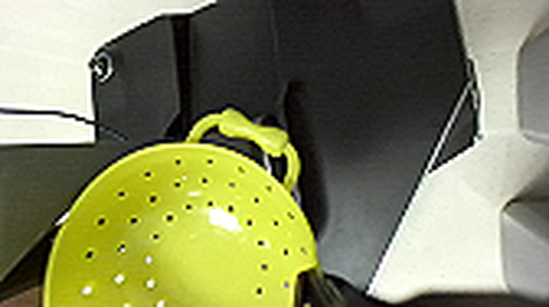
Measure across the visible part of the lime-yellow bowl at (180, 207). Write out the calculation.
Physical size ≈ 11.9 cm
Edges: (73, 207), (299, 207)
Size in pixels = 299 - 73 = 226 px
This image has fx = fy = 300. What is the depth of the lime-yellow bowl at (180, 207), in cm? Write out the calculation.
Distance = focal length * physical size / size in pixels = 300 * 11.9 / 226 = 15.8 cm
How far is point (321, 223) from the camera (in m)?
0.388
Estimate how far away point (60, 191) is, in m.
0.198
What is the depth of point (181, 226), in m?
0.162
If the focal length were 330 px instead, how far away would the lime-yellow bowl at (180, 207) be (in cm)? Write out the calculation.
Distance = focal length * physical size / size in pixels = 330 * 11.9 / 226 = 17.4 cm
